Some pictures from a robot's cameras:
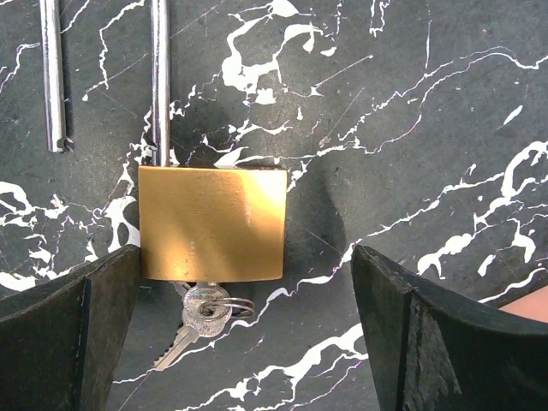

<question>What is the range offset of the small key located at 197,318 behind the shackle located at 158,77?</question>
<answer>Around 24 mm</answer>
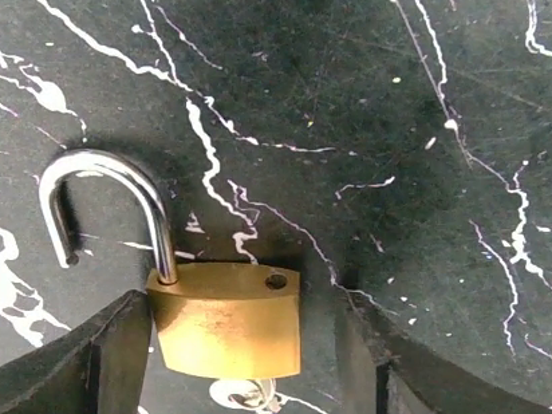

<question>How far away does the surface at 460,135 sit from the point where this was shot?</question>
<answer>Around 117 mm</answer>
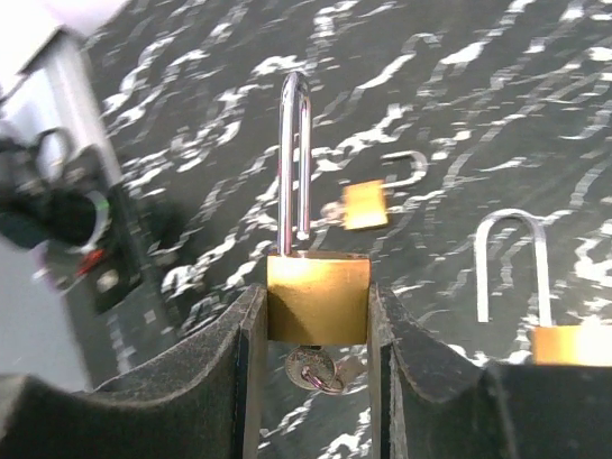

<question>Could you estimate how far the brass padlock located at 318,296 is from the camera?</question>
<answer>Around 141 mm</answer>
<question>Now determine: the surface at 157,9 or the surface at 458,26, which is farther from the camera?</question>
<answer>The surface at 157,9</answer>
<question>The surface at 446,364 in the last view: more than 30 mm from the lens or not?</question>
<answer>Yep</answer>
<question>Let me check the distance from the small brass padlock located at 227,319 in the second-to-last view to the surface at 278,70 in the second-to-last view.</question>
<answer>Around 60 mm</answer>
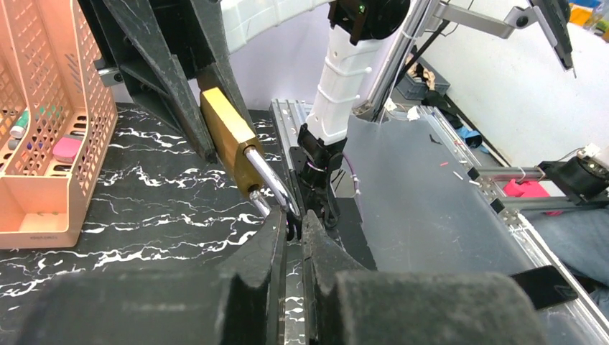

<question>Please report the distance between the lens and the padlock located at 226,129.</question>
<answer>Around 142 mm</answer>
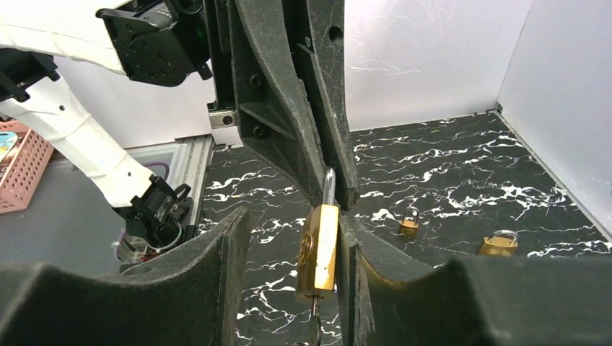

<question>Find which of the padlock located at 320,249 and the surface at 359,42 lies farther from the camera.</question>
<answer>The surface at 359,42</answer>
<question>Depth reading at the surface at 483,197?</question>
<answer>Around 594 mm</answer>
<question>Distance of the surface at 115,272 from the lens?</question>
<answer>Around 560 mm</answer>
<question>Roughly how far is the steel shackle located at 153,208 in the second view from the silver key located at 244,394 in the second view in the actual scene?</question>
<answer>Around 66 mm</answer>
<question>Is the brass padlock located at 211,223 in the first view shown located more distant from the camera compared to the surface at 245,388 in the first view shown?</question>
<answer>Nope</answer>
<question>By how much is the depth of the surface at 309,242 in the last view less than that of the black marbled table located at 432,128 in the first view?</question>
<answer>36 mm</answer>
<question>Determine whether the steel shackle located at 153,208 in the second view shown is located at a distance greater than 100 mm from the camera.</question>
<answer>Yep</answer>
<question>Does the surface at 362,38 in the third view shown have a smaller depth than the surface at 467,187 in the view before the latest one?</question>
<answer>Yep</answer>
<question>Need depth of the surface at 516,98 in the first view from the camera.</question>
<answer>Around 161 mm</answer>
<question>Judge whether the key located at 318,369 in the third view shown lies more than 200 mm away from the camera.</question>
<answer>Nope</answer>
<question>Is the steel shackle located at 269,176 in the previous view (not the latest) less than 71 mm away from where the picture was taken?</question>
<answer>Nope</answer>
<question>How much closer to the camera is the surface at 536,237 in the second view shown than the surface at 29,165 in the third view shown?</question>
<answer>335 mm</answer>
